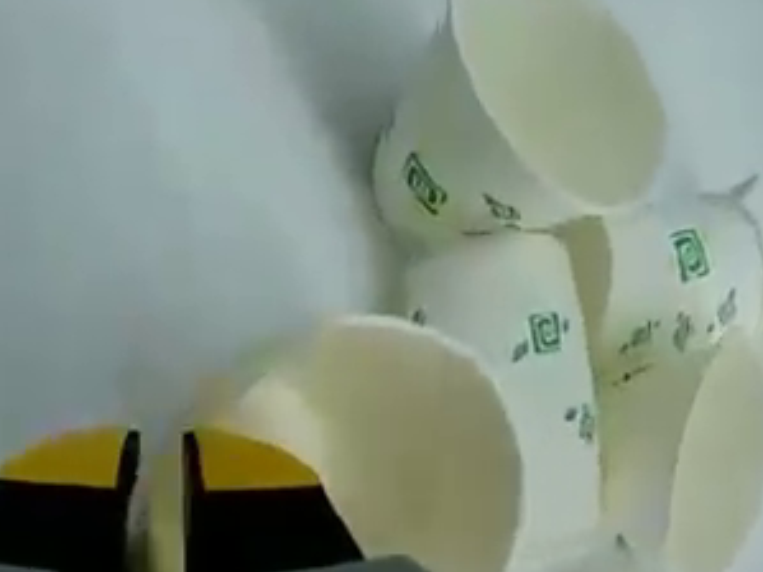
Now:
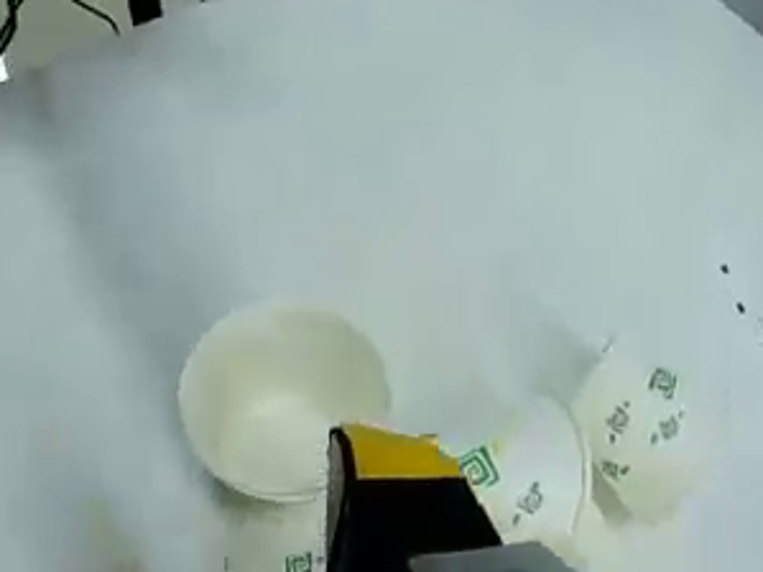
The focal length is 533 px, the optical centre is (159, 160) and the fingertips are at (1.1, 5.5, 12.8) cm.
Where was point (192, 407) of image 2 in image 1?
[467, 50]
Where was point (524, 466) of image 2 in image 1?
[726, 264]
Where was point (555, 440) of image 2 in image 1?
[746, 249]
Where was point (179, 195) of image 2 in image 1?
out of view
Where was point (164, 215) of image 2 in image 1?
out of view
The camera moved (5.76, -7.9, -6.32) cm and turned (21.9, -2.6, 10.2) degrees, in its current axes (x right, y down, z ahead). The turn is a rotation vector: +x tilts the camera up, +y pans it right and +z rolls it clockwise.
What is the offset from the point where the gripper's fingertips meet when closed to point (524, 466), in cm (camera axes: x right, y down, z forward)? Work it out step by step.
In image 1: (726, 264)
Lens distortion: too large to triangulate
Depth ≈ 13.5 cm
Right of the camera ≈ 13.2 cm
Down from the camera ≈ 11.1 cm
From the fingertips = (right, down, depth) - fingertips = (13.2, 11.1, 13.5) - (1.1, 5.5, 12.8) = (12.1, 5.6, 0.7) cm
Between the fingers? no
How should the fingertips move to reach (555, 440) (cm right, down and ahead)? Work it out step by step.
In image 1: (746, 249)
Lens distortion: too large to triangulate
Depth ≈ 13.6 cm
Right of the camera ≈ 14.7 cm
Down from the camera ≈ 10.4 cm
From the fingertips = (right, down, depth) - fingertips = (14.7, 10.4, 13.6) - (1.1, 5.5, 12.8) = (13.6, 4.9, 0.8) cm
Between the fingers? no
